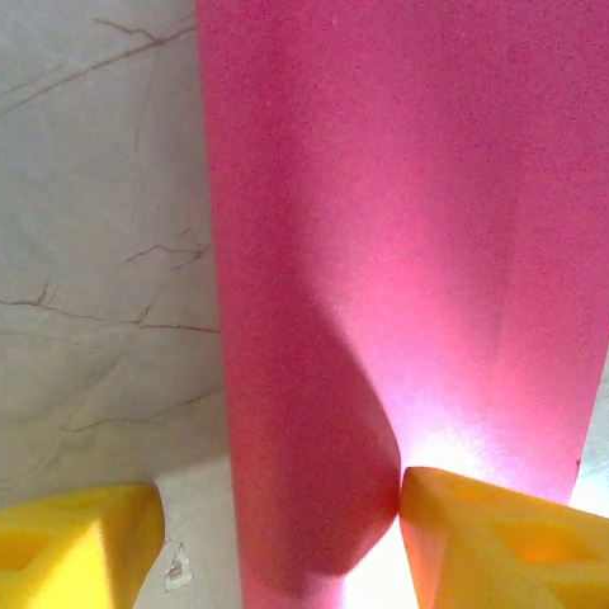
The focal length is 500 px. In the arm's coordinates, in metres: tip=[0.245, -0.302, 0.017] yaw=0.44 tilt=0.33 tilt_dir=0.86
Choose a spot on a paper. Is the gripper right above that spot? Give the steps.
Paper: at (411, 229)
Spot straight below the gripper: (268, 494)
Error right in the image ~ 0.025 m
Error up in the image ~ 0.048 m
Image right, in the arm's axes = (cos(yaw), sin(yaw)) = (cos(0.44), sin(0.44)) = (0.905, 0.426)
Image up, in the arm's axes = (-sin(yaw), cos(yaw)) = (-0.426, 0.905)
Move = error right * image right + error up * image up = 0.025 * (0.905, 0.426) + 0.048 * (-0.426, 0.905) = (0.002, 0.054) m
Goal = tip + move = (0.245, -0.302) + (0.002, 0.054) = (0.247, -0.248) m
Length of the move = sqrt(0.002**2 + 0.054**2) = 0.054 m
Lined up (within 0.02 m)? 0.054 >= 0.02, so no
